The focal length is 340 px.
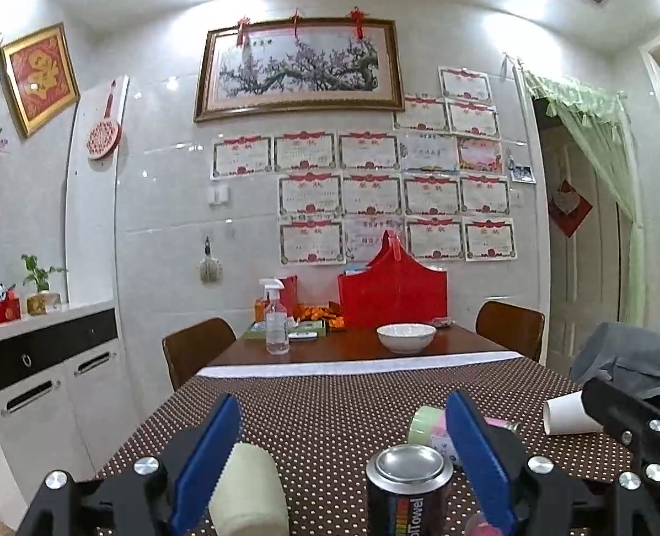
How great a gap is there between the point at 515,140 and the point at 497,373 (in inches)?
53.67

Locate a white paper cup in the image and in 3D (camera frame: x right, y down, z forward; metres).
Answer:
[567, 417], at (0.338, 0.201, 0.360)

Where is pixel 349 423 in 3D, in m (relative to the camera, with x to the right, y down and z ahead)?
(0.030, 0.249, 0.507)

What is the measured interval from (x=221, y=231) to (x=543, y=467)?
1.522 metres

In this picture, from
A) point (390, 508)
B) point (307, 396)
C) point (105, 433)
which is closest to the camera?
point (390, 508)

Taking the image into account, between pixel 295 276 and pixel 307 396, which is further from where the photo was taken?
pixel 295 276

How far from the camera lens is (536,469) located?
6.2 centimetres

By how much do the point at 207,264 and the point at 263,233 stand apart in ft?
0.962

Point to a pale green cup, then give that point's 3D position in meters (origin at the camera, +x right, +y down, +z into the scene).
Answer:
(250,502), at (-0.069, 0.194, 0.229)

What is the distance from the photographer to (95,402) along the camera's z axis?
1134 mm

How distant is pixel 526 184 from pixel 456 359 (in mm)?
1186

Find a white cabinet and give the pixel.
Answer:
(46, 381)

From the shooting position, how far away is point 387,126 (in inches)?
58.32

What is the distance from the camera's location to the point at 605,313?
177.8 centimetres

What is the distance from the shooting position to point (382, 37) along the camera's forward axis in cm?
145.9

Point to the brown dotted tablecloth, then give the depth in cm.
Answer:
(338, 420), 52.3 cm

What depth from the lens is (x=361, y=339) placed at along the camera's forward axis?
108.9 cm

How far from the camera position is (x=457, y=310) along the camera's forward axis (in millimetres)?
1499

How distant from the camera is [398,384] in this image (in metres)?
0.664

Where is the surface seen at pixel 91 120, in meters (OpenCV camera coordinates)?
(-1.304, -0.855, 1.402)

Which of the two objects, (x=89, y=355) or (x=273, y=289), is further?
(x=89, y=355)
